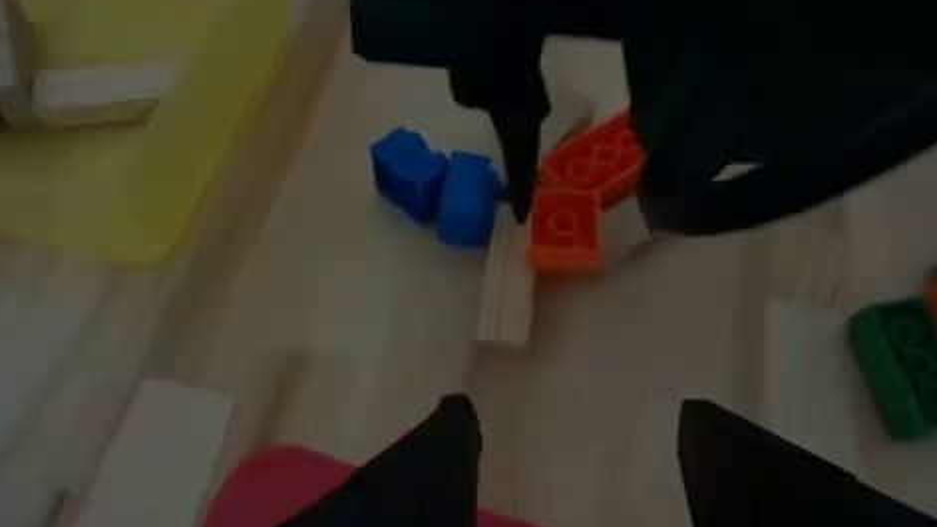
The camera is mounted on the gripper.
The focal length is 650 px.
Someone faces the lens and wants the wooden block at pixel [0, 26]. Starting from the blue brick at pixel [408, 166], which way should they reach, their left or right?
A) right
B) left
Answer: A) right
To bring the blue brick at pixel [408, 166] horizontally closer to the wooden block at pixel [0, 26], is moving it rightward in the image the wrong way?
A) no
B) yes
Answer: B) yes
